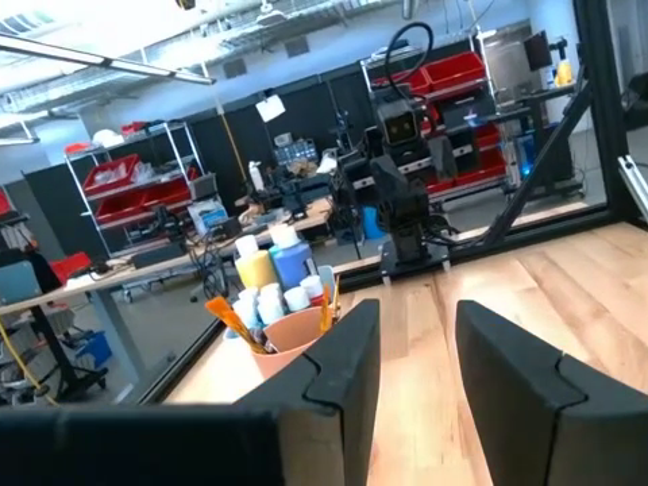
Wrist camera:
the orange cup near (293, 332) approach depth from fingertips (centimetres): 21.5
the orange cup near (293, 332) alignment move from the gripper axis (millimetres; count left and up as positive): (82, -132)
